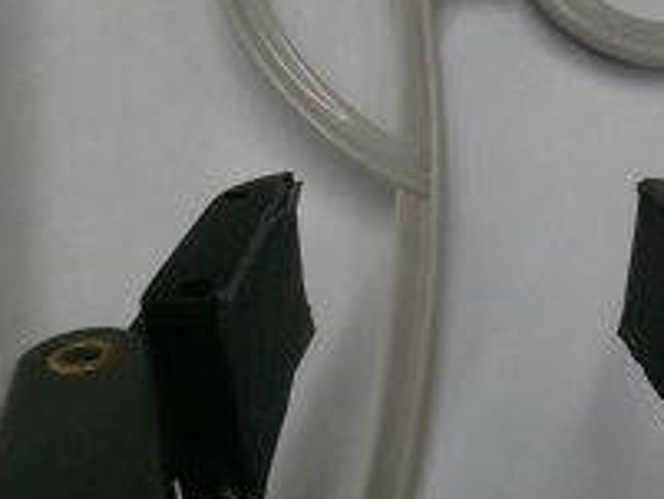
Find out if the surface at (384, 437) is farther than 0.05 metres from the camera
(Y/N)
Y.
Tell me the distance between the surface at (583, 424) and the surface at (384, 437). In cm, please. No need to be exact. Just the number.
4
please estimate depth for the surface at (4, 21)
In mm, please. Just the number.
165
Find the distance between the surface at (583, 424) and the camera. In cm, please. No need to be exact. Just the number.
13
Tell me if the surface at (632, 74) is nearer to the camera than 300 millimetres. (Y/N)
Y.
